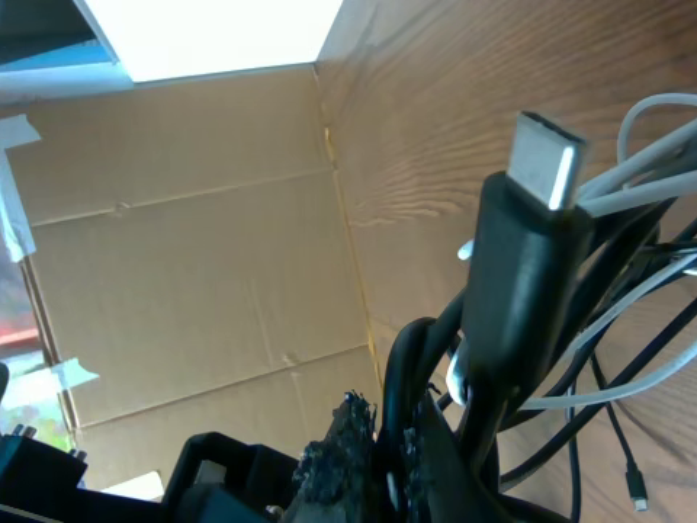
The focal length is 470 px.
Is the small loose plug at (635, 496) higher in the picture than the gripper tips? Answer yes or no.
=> No.
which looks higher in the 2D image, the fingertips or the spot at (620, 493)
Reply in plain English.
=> The fingertips are higher in the 2D image.
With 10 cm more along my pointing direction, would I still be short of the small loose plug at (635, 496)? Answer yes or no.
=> Yes
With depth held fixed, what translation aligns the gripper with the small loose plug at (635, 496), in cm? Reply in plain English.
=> The gripper is lined up with the small loose plug at (635, 496) once it moves 19.1 cm to the right and 22.9 cm down.
